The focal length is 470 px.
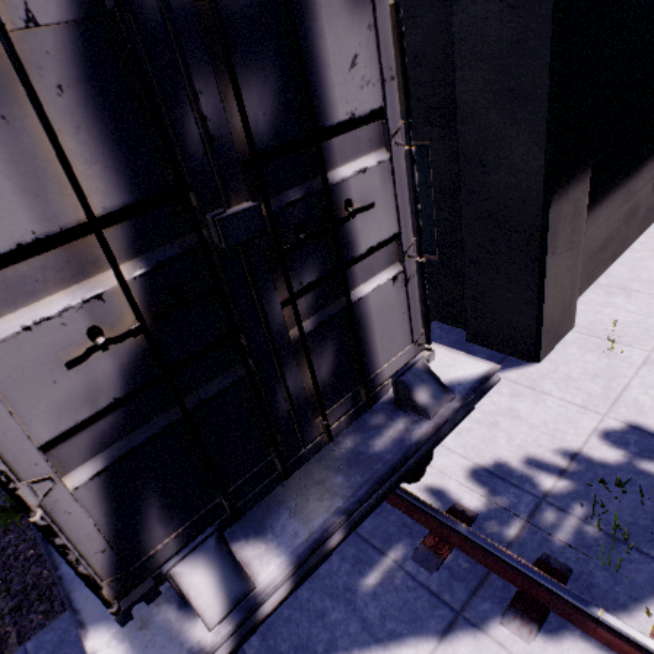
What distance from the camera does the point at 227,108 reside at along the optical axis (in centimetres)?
197

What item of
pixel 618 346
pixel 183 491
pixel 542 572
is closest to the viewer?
pixel 183 491

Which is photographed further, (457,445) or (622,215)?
(622,215)

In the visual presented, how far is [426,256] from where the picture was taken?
6249mm

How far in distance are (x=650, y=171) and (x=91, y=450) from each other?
8.19 metres

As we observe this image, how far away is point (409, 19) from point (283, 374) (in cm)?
417

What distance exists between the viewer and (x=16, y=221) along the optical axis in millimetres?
1575

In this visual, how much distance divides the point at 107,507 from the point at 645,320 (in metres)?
6.20

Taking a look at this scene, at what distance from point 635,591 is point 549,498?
2.86 feet

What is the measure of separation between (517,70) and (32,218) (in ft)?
13.4

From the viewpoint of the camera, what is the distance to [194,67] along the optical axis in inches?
72.0

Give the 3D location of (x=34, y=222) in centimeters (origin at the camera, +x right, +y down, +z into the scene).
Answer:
(-100, -35, 161)

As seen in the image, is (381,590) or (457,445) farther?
(457,445)

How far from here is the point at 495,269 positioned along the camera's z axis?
5.24 metres

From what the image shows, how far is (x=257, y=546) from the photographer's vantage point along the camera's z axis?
2.46 metres

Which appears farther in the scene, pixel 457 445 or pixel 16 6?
pixel 457 445

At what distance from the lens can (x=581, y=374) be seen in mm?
5178

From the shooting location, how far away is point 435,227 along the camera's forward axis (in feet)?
19.1

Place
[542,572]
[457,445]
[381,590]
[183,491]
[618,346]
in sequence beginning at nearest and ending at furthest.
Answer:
[183,491] → [542,572] → [381,590] → [457,445] → [618,346]

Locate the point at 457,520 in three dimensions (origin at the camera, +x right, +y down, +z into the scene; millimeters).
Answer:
(1062, 1575, 3751)

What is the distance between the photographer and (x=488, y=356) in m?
5.75

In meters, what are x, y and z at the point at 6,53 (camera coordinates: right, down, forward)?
(-0.95, -0.81, 1.41)

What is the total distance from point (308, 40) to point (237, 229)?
0.93 m
